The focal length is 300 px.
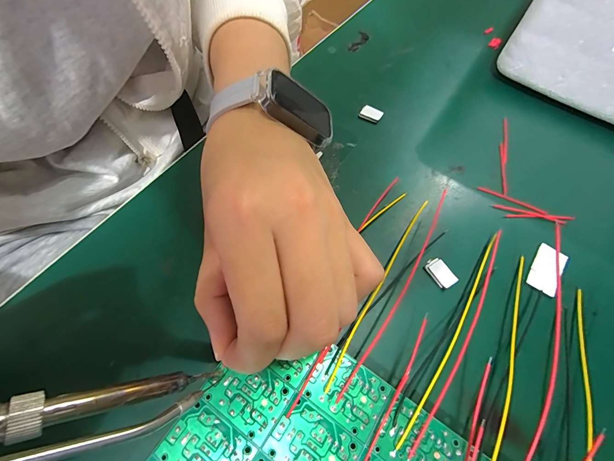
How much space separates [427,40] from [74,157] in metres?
0.32

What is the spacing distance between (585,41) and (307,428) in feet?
0.92

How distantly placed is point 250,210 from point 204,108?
271 mm

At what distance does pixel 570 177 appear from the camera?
0.24 meters

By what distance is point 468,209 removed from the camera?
191 millimetres

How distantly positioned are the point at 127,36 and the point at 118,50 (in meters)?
0.01

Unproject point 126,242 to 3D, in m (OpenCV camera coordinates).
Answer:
(-0.106, 0.007, 0.174)

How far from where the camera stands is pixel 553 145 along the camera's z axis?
0.24m

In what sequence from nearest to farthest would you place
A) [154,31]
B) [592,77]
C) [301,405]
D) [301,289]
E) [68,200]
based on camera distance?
[301,289], [301,405], [154,31], [592,77], [68,200]

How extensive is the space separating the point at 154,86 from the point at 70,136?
7.6 centimetres

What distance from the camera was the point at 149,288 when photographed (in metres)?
0.16

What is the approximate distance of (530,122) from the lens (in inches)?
9.56

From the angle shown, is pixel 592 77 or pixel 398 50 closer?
pixel 592 77

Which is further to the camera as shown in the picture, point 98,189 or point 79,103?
point 98,189

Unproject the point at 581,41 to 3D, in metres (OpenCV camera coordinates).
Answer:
(0.176, -0.122, 0.192)

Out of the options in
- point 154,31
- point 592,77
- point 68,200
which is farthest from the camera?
point 68,200

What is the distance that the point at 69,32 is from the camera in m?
0.18

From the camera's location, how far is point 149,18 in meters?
0.16

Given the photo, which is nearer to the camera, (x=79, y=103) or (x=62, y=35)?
(x=62, y=35)

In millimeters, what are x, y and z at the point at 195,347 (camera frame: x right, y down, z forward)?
(-57, 60, 152)

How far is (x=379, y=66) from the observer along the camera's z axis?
24.7cm

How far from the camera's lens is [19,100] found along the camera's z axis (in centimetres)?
18.6

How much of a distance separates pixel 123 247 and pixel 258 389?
11.2cm
